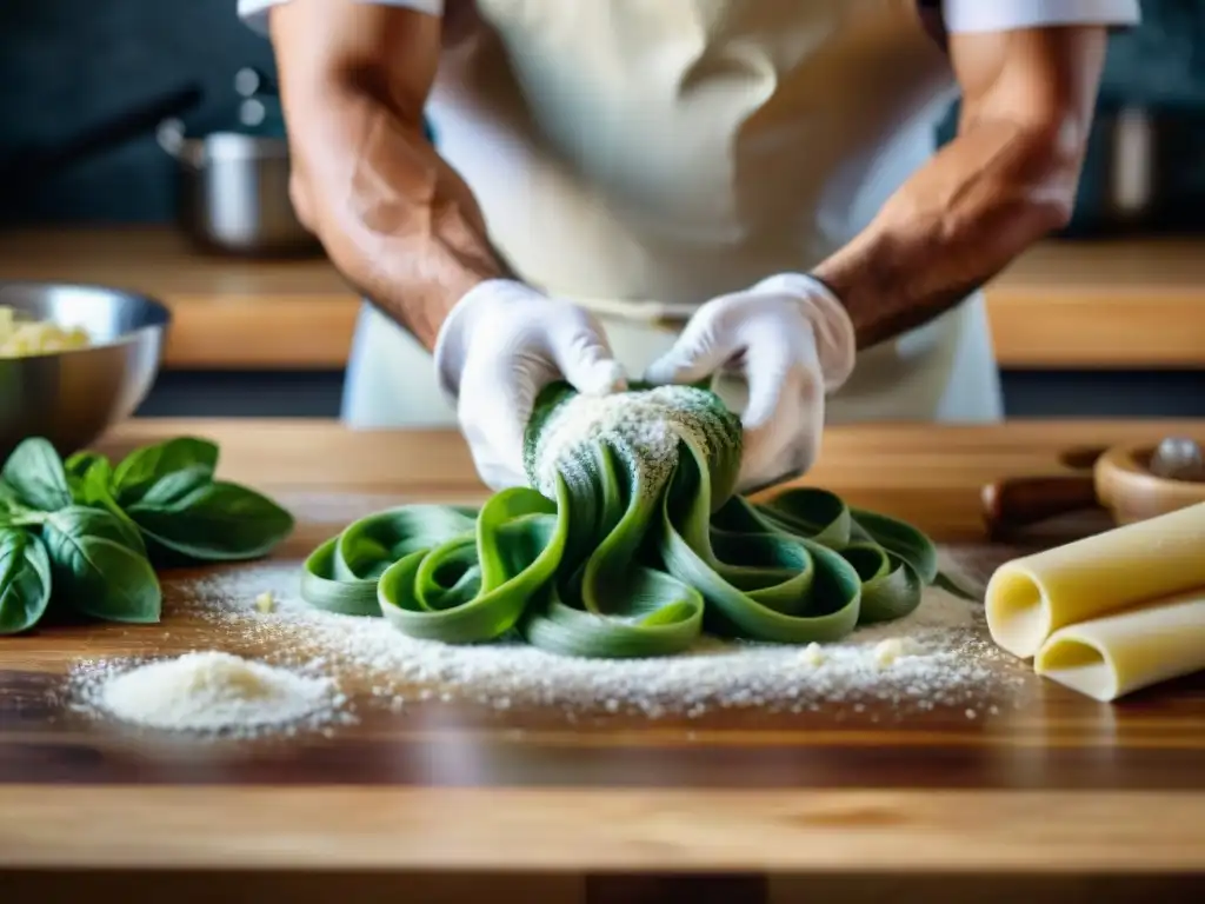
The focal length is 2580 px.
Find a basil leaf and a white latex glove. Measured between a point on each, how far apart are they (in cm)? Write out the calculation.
Basil leaf: at (214, 523), depth ≈ 133.3 cm
White latex glove: at (772, 367), depth ≈ 134.2 cm
Offset in the image plane ≈ 30.0 cm
Depth offset = 134.2 − 133.3 = 0.9 cm
Total distance = √(offset in the image plane² + depth offset²) = √(30.0² + 0.9²) = 30.0 cm
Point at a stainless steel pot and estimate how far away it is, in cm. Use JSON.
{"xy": [237, 193], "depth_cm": 221.3}
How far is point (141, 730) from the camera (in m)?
1.115
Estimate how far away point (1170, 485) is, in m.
1.331
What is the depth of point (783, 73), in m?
1.612
